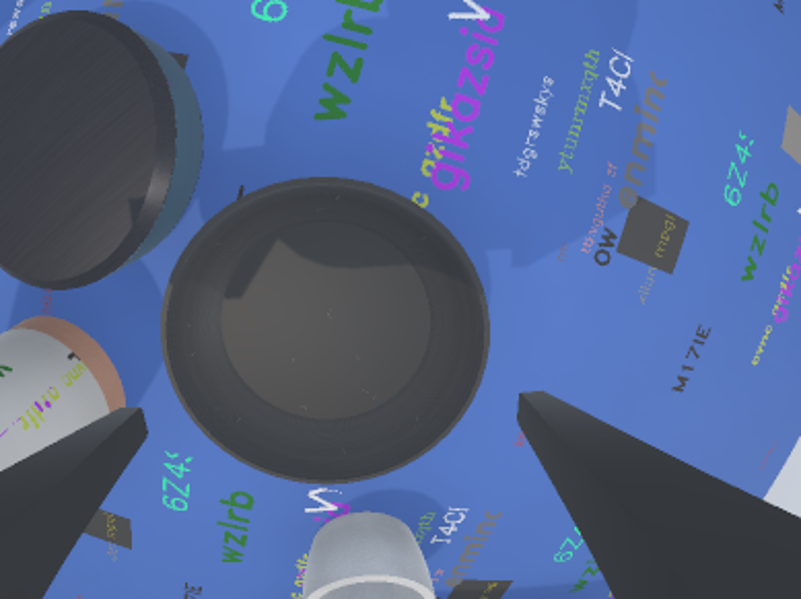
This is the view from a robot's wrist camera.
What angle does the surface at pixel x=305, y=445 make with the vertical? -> about 38°
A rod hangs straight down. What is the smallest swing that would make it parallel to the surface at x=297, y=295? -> about 90°
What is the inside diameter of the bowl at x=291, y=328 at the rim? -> about 10cm
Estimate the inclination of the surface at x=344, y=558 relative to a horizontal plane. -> about 88°
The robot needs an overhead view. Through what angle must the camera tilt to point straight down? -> about 19°
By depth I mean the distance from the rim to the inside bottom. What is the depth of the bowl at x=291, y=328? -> about 2cm
